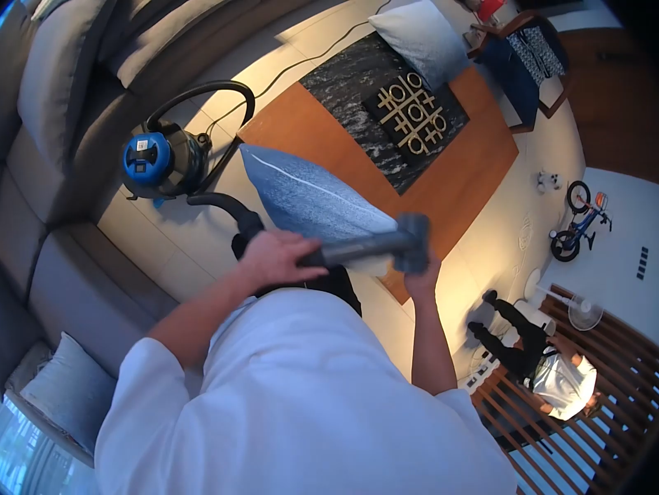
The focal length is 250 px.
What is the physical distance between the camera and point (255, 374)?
0.22 metres

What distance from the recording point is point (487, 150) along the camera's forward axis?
104.3 centimetres

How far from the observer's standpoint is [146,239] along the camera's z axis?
1113 mm

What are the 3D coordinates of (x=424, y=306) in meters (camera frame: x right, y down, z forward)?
(0.185, 0.112, 0.455)

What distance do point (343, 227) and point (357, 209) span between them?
5.0cm

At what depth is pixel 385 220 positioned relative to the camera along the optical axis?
0.49 meters

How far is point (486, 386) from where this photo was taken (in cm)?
215.5

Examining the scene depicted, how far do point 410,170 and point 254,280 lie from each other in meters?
0.84

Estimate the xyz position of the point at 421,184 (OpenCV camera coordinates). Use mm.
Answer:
(395, -267, 1009)

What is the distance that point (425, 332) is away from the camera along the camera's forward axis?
1.428 ft

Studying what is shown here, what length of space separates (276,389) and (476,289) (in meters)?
2.18

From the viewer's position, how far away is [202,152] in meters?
1.00

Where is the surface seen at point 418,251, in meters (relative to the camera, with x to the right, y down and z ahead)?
(0.161, 0.007, 0.440)

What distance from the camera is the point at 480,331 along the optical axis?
6.443 ft

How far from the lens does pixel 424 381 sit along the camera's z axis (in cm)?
38.7

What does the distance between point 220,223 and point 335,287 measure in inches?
31.80
